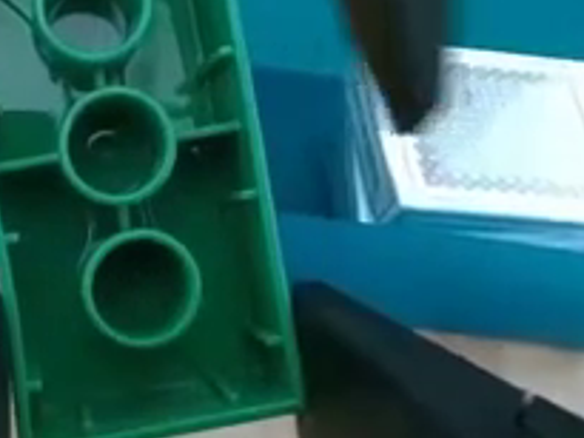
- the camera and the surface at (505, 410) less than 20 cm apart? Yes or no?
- Yes
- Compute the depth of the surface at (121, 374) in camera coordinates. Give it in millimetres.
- 106 mm
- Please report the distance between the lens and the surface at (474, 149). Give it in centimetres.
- 30.3 cm
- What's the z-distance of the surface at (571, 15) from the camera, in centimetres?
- 36.6 cm
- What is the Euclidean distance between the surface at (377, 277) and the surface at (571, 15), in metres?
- 0.139 m
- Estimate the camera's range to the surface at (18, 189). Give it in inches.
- 4.1 in
